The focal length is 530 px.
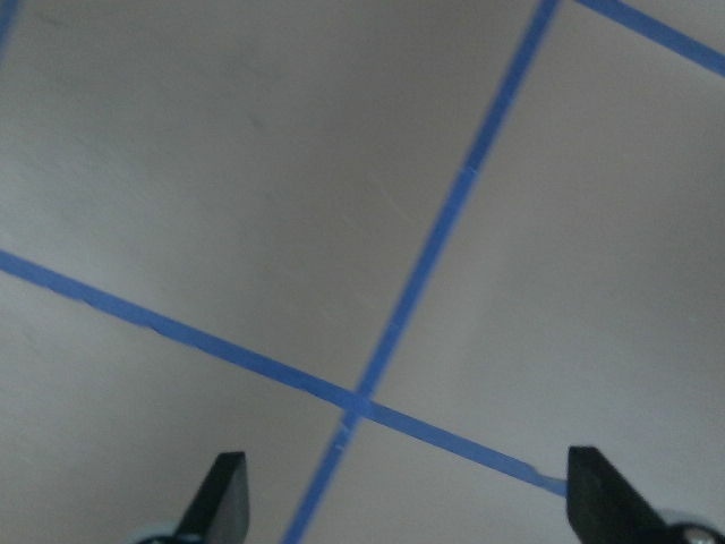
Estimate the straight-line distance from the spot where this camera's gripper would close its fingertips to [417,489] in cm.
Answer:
14.7

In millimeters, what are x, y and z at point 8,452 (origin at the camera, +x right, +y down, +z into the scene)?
(-190, 96, 279)

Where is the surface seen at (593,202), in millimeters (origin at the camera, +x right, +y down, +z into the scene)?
(120, -37, 278)

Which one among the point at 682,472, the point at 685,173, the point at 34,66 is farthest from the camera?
the point at 682,472

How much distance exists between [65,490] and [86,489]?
1.2 centimetres

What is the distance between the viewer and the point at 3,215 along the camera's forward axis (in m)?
0.264

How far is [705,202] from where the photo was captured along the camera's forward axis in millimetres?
281

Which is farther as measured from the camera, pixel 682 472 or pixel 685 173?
pixel 682 472

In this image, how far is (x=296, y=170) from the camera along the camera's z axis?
0.881 ft

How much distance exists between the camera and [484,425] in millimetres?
290

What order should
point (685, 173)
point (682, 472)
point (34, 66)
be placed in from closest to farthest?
point (34, 66), point (685, 173), point (682, 472)

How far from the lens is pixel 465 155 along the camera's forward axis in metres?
0.272

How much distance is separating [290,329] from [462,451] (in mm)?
117

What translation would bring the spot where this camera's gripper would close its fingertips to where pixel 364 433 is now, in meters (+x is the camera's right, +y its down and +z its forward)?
(-0.012, 0.030, 0.127)

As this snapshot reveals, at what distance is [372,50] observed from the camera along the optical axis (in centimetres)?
26.3

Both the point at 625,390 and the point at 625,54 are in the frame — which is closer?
the point at 625,54

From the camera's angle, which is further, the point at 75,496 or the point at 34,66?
the point at 75,496

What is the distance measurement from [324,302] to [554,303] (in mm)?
124

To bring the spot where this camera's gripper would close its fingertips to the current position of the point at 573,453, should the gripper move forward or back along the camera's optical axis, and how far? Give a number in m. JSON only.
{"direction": "back", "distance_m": 0.018}

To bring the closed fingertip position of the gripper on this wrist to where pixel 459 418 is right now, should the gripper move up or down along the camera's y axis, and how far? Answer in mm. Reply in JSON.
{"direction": "down", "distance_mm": 23}

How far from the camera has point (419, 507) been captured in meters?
0.294

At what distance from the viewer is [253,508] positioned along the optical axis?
0.289 meters

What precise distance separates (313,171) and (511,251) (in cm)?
11.2

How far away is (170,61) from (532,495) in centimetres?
30.1

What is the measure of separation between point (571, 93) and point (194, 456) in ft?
0.904

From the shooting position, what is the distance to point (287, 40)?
10.27 inches

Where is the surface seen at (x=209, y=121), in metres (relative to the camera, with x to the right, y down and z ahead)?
(-0.078, -0.075, 0.264)
